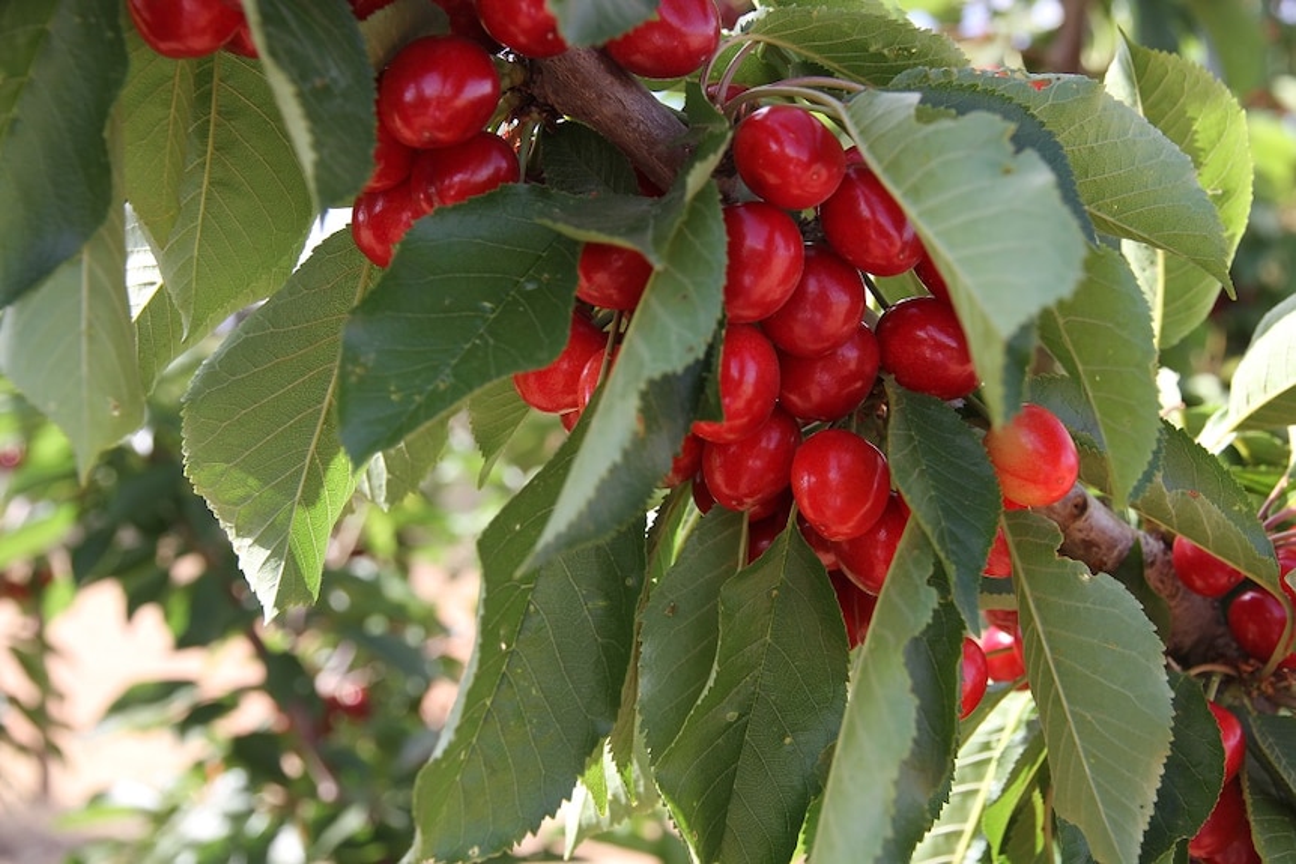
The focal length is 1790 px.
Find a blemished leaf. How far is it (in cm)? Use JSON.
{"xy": [280, 427], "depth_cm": 36.8}
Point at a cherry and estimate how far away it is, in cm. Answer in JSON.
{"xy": [438, 92], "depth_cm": 31.4}
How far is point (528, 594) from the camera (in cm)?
33.6
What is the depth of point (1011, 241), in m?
0.275
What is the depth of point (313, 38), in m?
0.295
